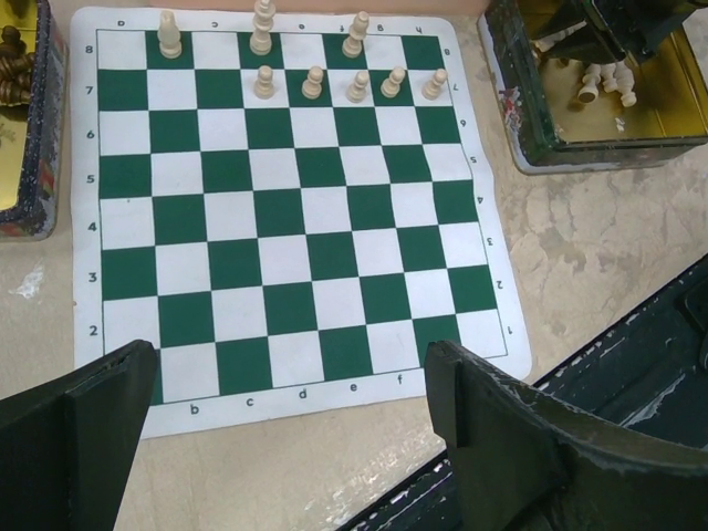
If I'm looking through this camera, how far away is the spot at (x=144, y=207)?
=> ~0.337 m
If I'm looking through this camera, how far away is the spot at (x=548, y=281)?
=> ~0.409 m
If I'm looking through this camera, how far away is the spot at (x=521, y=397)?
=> ~0.099 m
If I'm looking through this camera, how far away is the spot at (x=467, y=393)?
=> ~0.117 m
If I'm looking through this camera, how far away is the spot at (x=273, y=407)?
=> ~0.325 m
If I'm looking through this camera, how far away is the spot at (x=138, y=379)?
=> ~0.128 m
